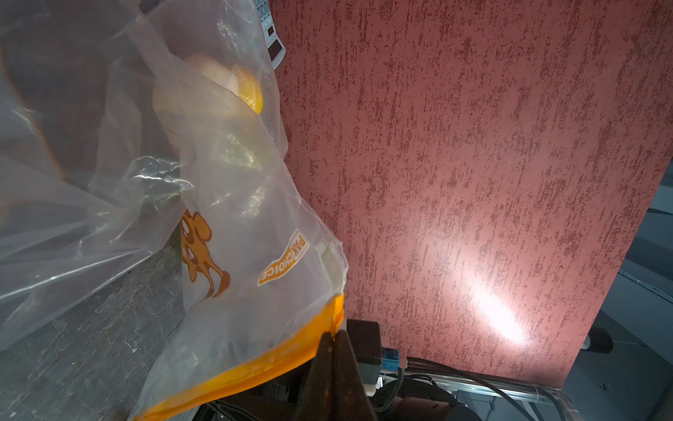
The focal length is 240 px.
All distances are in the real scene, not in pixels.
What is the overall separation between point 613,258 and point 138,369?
3.332 ft

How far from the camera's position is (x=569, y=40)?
49.7 centimetres

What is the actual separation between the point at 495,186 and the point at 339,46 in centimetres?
50.0

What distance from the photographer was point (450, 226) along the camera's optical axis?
64.3 centimetres

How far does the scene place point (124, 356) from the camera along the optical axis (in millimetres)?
254

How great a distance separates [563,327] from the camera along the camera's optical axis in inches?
27.17

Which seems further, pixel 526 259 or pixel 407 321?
pixel 407 321

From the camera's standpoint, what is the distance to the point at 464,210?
625 mm

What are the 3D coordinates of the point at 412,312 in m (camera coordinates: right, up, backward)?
(0.243, -0.300, -0.736)

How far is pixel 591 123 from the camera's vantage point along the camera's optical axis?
1.756 feet

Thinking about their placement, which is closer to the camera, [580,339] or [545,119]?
[545,119]

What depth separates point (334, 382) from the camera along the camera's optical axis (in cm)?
7.2

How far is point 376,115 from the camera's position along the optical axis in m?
0.584

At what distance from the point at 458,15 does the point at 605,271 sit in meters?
0.720

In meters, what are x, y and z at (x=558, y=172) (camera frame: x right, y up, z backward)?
(0.545, 0.083, -0.573)

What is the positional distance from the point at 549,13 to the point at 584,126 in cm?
24.3
